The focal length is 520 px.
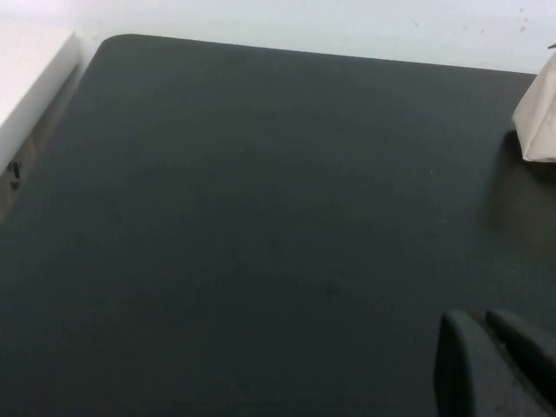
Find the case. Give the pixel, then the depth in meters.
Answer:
(539, 121), 0.424 meters

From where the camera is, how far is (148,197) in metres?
0.351

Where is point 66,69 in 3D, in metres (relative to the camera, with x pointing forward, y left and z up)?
(0.520, 0.204, 0.144)

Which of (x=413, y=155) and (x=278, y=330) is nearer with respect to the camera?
(x=278, y=330)

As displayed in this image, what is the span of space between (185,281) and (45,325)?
0.246 ft

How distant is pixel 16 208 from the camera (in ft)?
1.090

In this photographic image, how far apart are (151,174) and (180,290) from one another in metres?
0.108

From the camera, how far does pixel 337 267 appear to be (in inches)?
12.66

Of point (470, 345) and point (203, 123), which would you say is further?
point (203, 123)

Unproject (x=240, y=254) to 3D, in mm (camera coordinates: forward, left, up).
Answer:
(321, 21, -24)

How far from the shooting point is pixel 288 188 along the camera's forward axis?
0.374m

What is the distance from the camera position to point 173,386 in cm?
25.4

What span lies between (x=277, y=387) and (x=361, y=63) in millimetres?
376

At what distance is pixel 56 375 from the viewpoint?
0.824ft

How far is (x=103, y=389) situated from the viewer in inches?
9.79

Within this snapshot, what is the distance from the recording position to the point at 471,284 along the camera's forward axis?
32.3 centimetres

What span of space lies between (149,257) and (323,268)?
0.105 m

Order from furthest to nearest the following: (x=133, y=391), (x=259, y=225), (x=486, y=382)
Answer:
(x=259, y=225)
(x=133, y=391)
(x=486, y=382)
